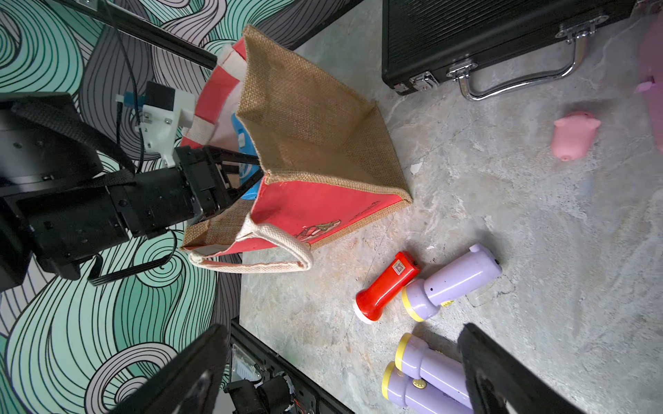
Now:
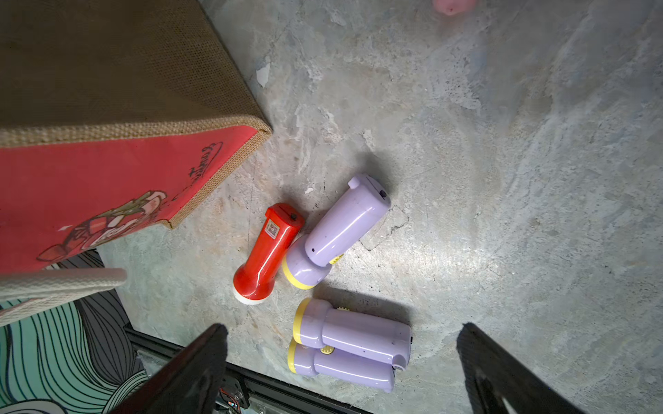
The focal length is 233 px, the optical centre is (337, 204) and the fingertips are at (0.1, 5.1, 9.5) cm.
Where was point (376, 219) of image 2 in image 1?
[488, 280]
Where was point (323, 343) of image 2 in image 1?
[420, 375]
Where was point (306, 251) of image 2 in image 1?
[424, 289]
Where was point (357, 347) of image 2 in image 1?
[451, 387]
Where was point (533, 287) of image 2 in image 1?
[642, 383]
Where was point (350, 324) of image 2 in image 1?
[447, 364]
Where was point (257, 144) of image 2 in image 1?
[398, 208]
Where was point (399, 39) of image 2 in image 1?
[522, 165]
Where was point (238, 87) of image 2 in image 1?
[397, 172]
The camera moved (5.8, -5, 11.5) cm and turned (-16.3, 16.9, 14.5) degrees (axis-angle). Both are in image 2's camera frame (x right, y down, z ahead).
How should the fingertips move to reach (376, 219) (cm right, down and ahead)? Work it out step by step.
In image 1: (488, 280)
Lens distortion: small, but non-square pixels can throw off triangulation
Estimated depth ~ 19.1 cm
Right of the camera = (x - centre x) * depth / focal length = (376 - 337) * 19.1 / 233 = 3.2 cm
Down from the camera = (y - centre y) * depth / focal length = (219 - 204) * 19.1 / 233 = 1.2 cm
Offset = (right, down, depth) - fingertips = (3.2, 1.2, 19.1) - (0.1, 5.1, 9.5) = (3.1, -3.9, 9.6) cm
If I closed now, would that point be between the fingertips? no
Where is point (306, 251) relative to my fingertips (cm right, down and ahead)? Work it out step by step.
In image 1: (424, 289)
Lens distortion: small
Without the rotation = (424, 289) rotated by (16.3, -16.9, -14.5) degrees = (358, 203)
Shift in x = 358 - 306 = 52 px
Pixels from centre = 358 - 337 = 21 px
Depth = (focal length * move right - pixels from centre * move ahead) / shift = (233 * 5.8 - 21 * 11.5) / 52 = (1351.4 - 241.5) / 52 = 1109.9 / 52 = 21.3 cm
Right of the camera ~ -2.8 cm
Down from the camera ~ 4.0 cm
Offset = (right, down, depth) - fingertips = (-2.8, 4.0, 21.3) - (0.1, 5.1, 9.5) = (-2.9, -1.1, 11.8) cm
If I closed now, would that point be between the fingertips? no
